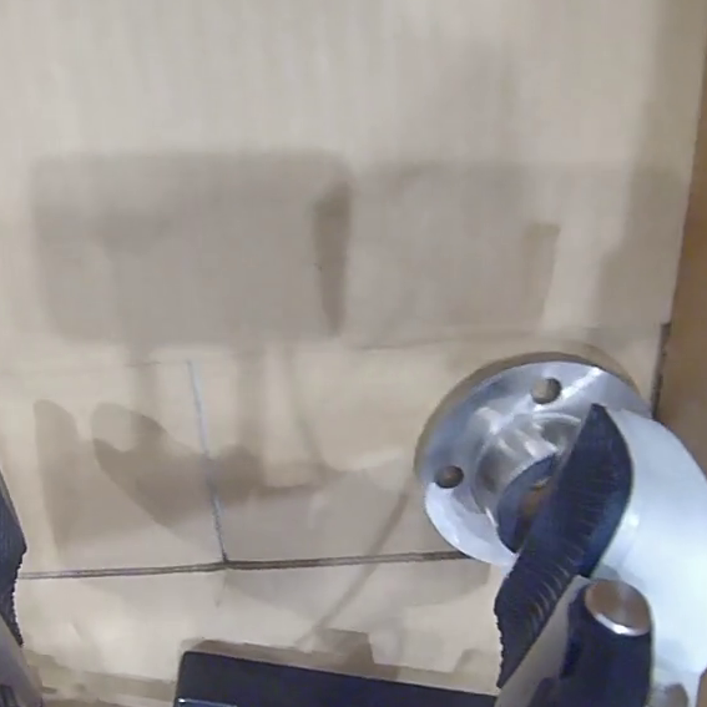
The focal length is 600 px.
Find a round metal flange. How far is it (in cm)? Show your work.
Position in the image: (516, 417)
Edges: (437, 527), (585, 362)
Span in pixels = sqrt((585 - 437)**2 + (527 - 362)**2) = 222 px
Actual span ~ 5.6 cm
Distance from the camera = focal length * actual span / span in pixels = 600 * 5.6 / 222 = 15.1 cm
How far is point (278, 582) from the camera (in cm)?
17.5
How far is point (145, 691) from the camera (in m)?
0.194
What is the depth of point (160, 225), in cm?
13.3
